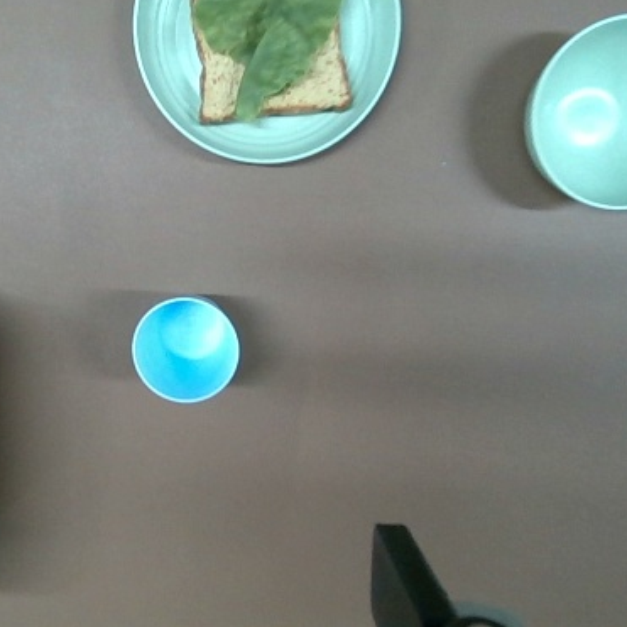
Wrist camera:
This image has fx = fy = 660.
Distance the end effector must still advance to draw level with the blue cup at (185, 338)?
Approx. 15.0 in

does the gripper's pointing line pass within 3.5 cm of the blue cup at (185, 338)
Yep

